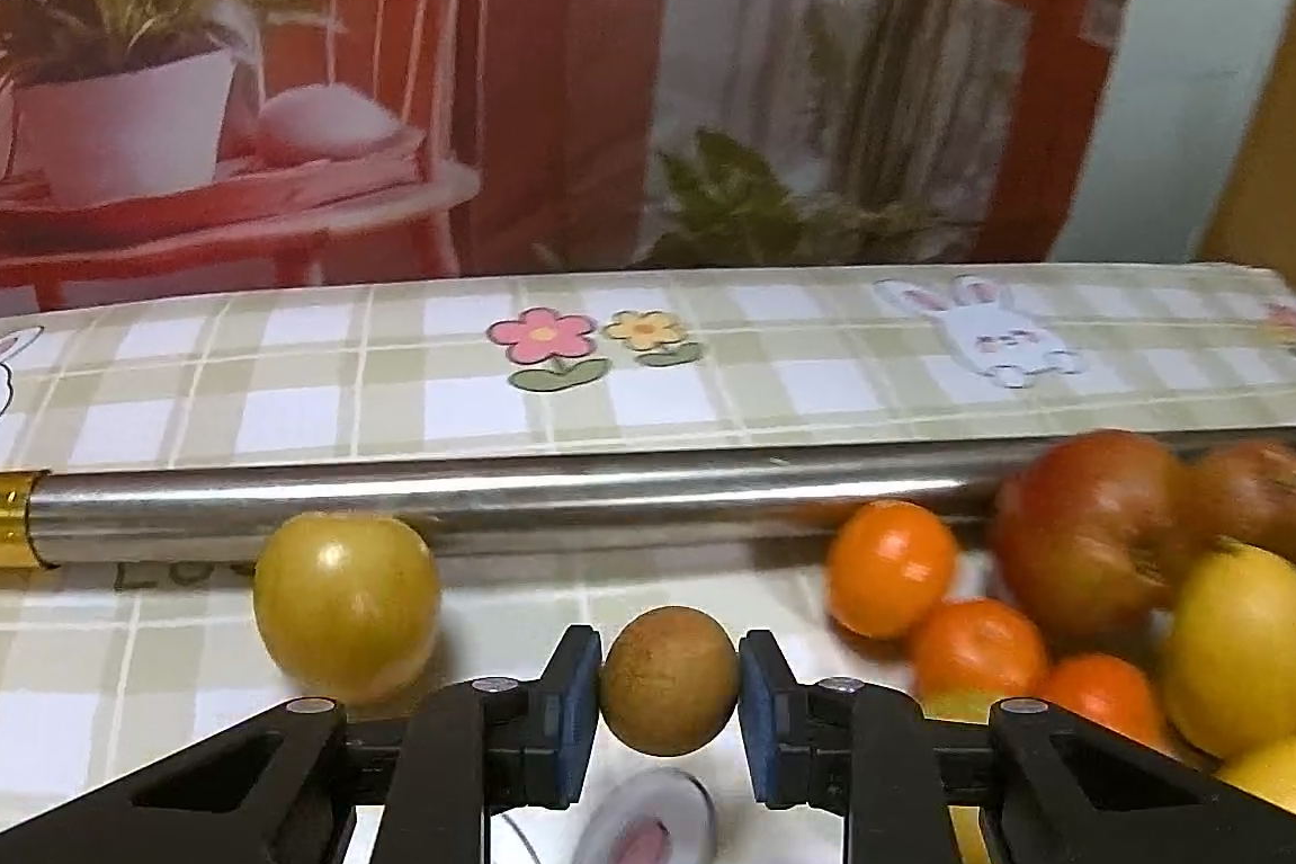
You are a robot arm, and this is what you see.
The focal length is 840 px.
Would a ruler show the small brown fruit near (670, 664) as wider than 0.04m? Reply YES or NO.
NO
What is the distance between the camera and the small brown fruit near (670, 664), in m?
0.133m
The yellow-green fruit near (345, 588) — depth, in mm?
172mm
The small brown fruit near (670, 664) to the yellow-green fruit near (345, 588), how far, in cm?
8.1cm
